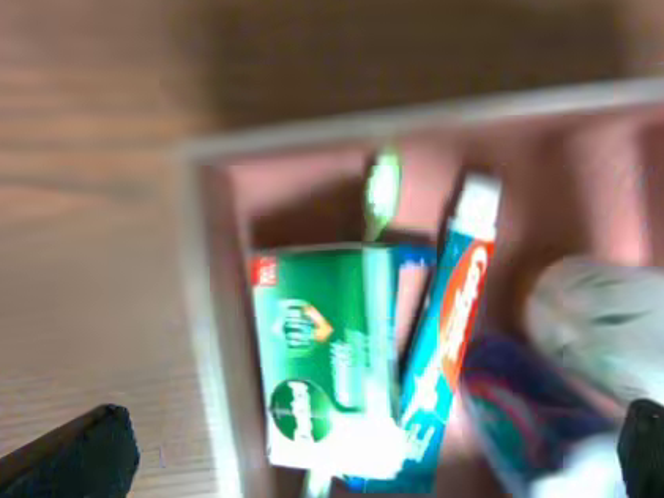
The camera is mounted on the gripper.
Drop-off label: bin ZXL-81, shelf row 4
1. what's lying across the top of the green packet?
a toothbrush
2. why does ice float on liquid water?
Ice is less dense than liquid water because its molecules lock into a more open structure when it freezes.
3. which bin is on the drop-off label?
The label says bin ZXL-81.
4. The container at pixel (x=216, y=358) is how far from the camera?
Approximately 232 mm
5. Is the spot at pixel (x=590, y=186) nearer the camera than the spot at pixel (x=615, y=352) is? Yes or no?
No
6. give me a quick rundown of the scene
A blurry view down into an open bin on a wooden surface, with two dark gripper tips at the bottom corners. Inside are a green box, a toothbrush, a toothpaste tube, a purple item and a whitish item on the right.
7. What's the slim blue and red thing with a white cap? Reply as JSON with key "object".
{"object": "toothpaste tube"}
